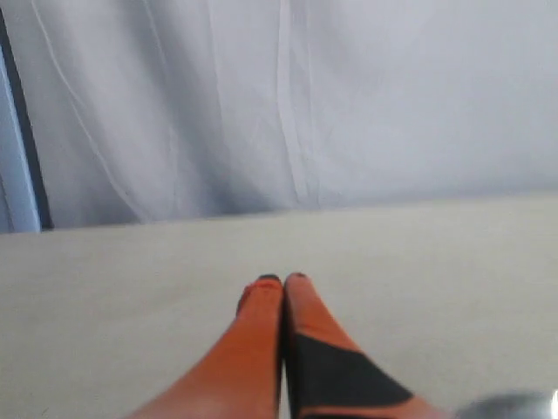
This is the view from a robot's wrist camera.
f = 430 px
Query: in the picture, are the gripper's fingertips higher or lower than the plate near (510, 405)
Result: higher
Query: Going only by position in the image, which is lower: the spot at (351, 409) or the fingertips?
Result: the spot at (351, 409)
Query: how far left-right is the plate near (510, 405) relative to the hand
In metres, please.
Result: 0.19 metres right
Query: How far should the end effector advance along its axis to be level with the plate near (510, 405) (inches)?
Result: 7 inches
